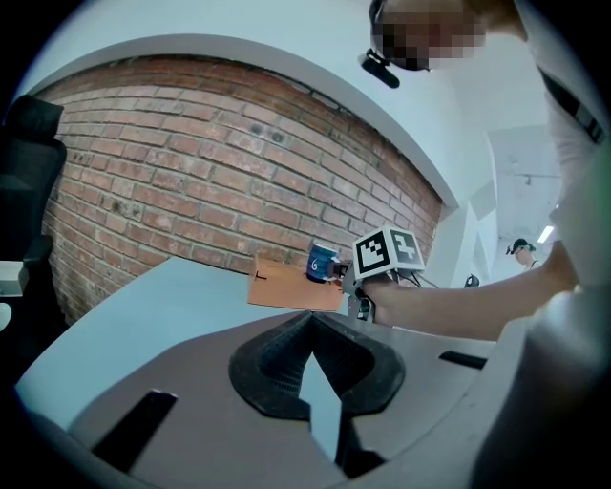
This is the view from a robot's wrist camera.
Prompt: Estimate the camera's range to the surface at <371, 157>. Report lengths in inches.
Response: 20.0 inches

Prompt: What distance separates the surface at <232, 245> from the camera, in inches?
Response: 15.6 inches

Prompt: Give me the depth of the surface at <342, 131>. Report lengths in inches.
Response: 17.6 inches

